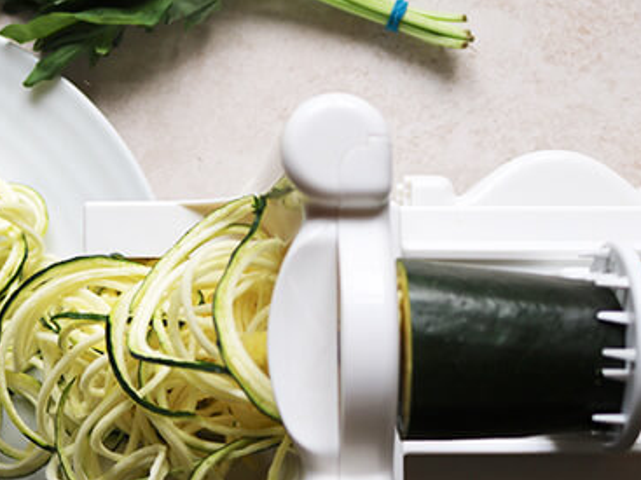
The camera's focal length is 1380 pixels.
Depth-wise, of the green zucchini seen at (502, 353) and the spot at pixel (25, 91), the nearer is the green zucchini seen at (502, 353).
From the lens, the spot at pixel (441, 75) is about 573 mm away.
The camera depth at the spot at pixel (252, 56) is 571 mm.
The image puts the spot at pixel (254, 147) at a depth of 569 mm.
